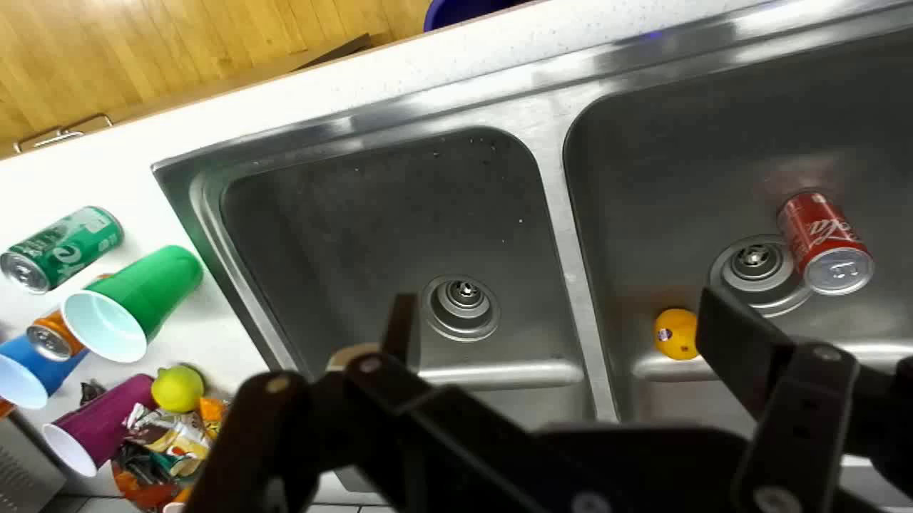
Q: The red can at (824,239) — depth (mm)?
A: 478 mm
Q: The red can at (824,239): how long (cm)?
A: 11.4 cm
